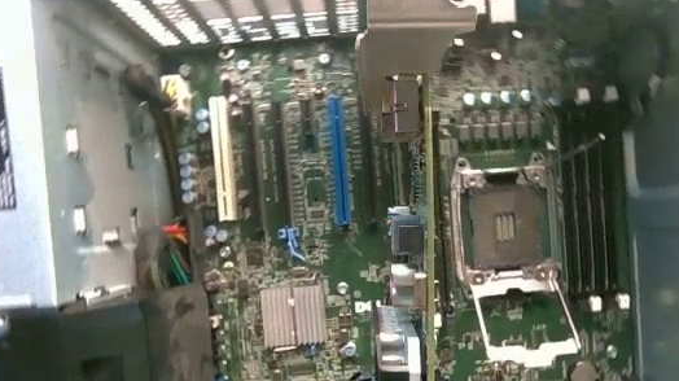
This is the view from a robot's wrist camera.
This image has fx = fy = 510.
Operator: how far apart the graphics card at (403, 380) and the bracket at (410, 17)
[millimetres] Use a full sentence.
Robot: The straight-line distance between the graphics card at (403, 380) and the bracket at (410, 17) is 88 millimetres.
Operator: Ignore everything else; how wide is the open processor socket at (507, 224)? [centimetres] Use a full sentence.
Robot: Width-wise, the open processor socket at (507, 224) comes in at 7.8 centimetres.
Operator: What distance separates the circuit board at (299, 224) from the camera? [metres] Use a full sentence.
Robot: Along the camera's viewing axis, the circuit board at (299, 224) is 0.369 metres out.
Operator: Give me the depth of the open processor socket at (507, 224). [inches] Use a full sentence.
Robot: Measured from the camera, the open processor socket at (507, 224) is 14.6 inches away.
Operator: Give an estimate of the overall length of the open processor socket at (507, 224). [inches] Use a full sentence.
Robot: The true length of the open processor socket at (507, 224), not its pixel size, is 5.6 inches.
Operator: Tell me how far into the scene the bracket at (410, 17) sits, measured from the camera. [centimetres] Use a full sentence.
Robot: The bracket at (410, 17) appears at a camera distance of 12.3 centimetres.
